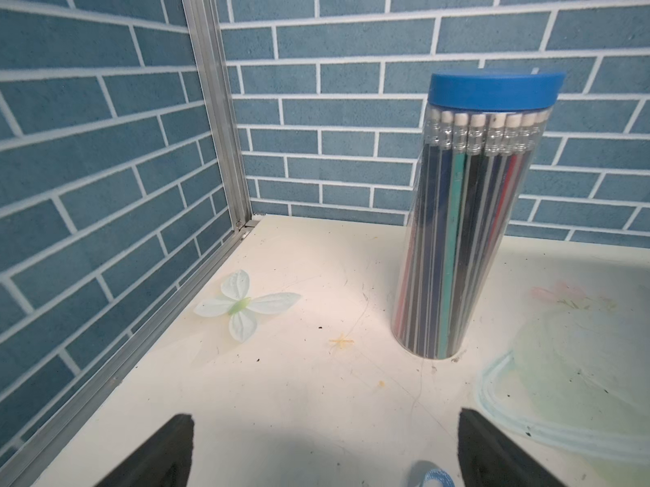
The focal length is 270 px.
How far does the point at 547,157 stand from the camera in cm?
38.1

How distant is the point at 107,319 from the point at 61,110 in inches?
7.91

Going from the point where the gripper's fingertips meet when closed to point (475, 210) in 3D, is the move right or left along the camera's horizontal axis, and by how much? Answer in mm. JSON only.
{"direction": "right", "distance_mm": 93}

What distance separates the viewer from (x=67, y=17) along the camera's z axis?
255 millimetres

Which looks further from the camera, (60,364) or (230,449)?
(60,364)

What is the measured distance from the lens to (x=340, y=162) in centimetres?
46.0

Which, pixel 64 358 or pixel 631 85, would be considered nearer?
pixel 64 358

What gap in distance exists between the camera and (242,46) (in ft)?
1.375

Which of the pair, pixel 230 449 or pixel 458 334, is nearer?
pixel 230 449

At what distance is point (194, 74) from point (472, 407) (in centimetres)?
50.4

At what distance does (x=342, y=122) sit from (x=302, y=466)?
405mm

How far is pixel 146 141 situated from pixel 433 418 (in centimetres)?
41.1

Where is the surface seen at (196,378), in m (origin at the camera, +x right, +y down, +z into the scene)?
(-0.114, 0.112, 0.235)

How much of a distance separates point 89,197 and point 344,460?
328 mm

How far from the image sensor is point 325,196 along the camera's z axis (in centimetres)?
49.6

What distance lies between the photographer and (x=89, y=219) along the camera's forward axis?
28.1 cm

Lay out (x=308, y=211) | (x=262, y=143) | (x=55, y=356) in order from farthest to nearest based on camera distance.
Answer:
1. (x=308, y=211)
2. (x=262, y=143)
3. (x=55, y=356)

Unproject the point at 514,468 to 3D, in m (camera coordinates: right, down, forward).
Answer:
(0.045, 0.050, 0.062)

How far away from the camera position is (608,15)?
30.8cm

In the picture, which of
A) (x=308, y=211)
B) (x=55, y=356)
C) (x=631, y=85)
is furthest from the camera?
(x=308, y=211)

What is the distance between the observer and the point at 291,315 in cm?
29.3

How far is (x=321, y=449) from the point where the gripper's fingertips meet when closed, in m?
0.124

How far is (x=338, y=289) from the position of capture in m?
0.326

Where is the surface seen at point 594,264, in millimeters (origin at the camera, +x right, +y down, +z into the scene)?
(351, 26, 356)

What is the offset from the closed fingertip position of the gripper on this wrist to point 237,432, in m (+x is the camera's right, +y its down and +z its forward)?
(-0.065, 0.076, 0.104)

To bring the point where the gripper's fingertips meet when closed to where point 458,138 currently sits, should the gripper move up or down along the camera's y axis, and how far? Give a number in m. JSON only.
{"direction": "up", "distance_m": 0.111}
